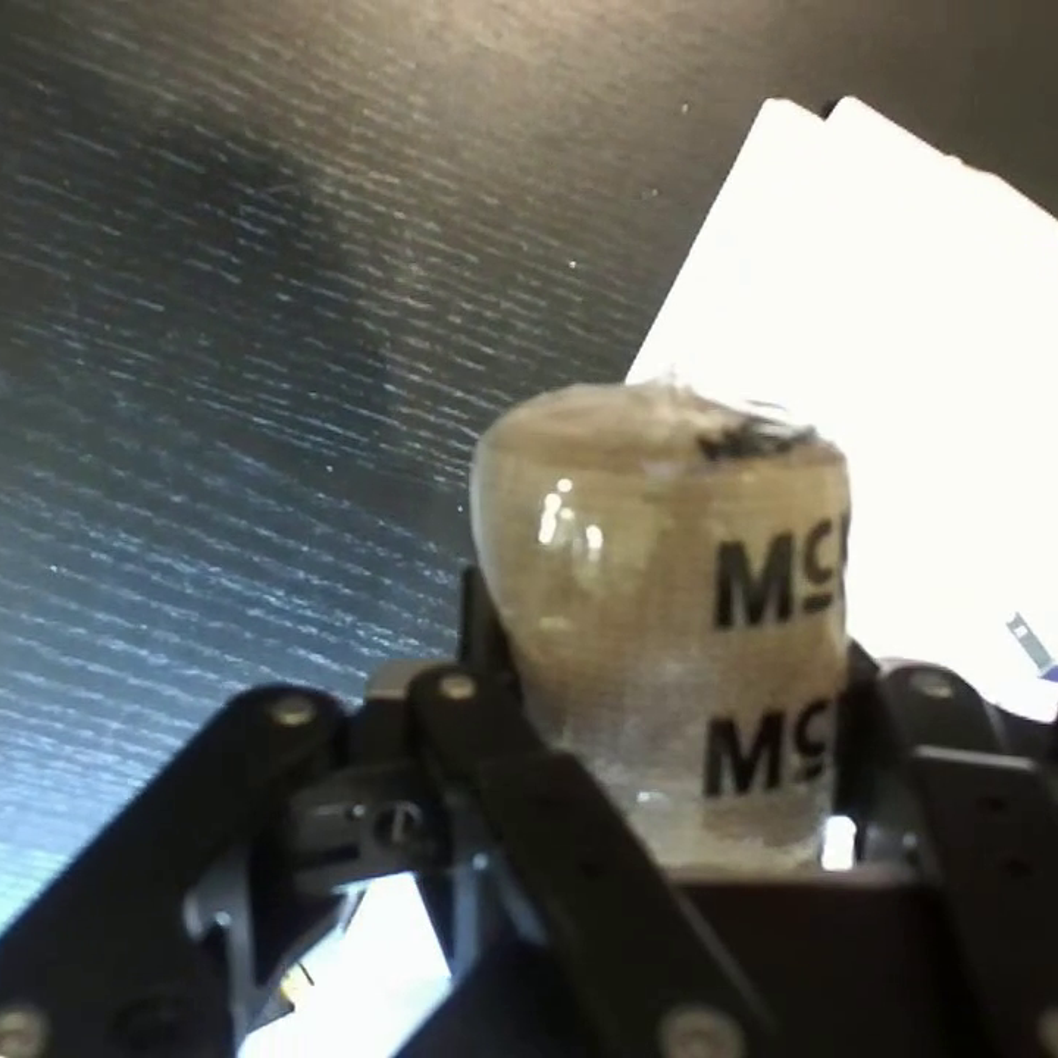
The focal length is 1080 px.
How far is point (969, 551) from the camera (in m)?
0.32
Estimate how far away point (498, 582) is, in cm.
14.2
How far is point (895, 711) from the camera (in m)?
0.12
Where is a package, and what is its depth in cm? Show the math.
Position in the image: (639, 634)
Edges: (500, 630), (845, 626)
Apparent span = sqrt((845 - 500)^2 + (630 - 626)^2) = 345 px
True span ≈ 4.4 cm
Depth = focal length * true span / apparent span = 1080 * 4.4 / 345 = 13.8 cm
